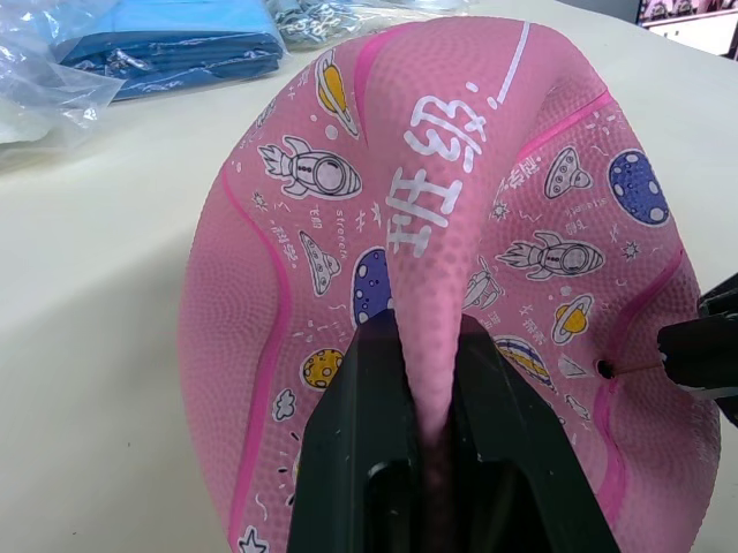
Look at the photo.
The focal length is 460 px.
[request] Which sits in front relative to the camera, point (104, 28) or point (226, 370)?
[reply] Point (226, 370) is nearer the lens.
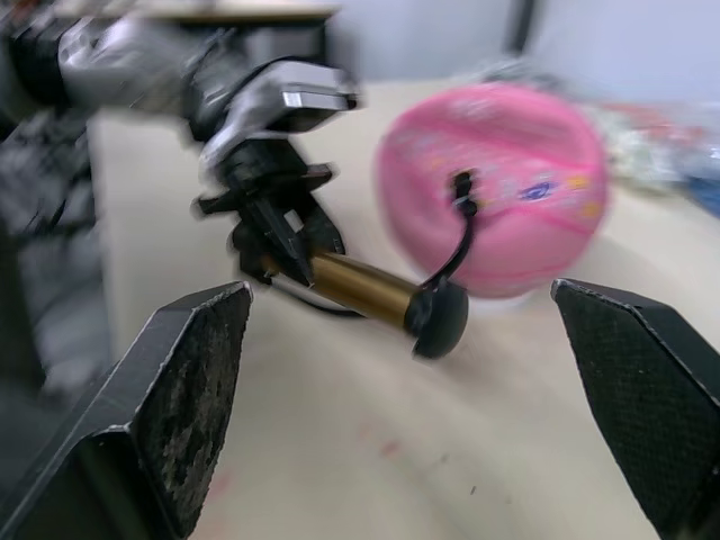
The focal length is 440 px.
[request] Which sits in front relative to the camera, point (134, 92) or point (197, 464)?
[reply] Point (197, 464) is nearer the lens.
